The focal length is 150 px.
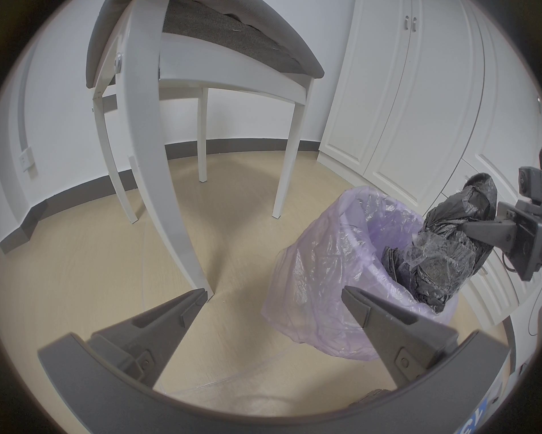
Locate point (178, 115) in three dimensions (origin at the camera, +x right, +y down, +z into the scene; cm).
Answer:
(-50.1, -54.8, 61.9)

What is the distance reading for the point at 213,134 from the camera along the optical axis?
793 millimetres

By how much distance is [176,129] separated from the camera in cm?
66.1

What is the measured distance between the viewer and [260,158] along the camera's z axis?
2.973 feet

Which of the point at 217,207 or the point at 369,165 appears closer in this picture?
the point at 217,207

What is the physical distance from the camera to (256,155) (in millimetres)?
934

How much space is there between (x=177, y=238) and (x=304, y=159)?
1.068 m

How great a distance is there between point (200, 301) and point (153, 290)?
1.010 ft

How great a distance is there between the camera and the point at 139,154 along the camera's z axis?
77mm

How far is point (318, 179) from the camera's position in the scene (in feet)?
2.688

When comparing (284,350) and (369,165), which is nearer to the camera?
(284,350)

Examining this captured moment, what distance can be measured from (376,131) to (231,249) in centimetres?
88.7

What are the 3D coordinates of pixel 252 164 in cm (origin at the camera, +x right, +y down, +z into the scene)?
(-10.3, -29.6, 80.9)

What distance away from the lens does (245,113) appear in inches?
31.19

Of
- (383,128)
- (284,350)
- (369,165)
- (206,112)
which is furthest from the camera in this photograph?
(369,165)

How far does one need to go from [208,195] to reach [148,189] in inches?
18.66

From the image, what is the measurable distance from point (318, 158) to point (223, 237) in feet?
3.104

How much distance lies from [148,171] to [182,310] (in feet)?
0.326

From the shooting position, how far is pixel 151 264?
0.304 m

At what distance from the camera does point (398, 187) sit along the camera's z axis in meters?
0.598

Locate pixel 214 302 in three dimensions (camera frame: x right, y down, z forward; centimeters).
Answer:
(-12.1, 18.4, 27.7)

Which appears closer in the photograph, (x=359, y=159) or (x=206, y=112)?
(x=206, y=112)

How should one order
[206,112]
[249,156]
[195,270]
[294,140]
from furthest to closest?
[249,156], [206,112], [294,140], [195,270]
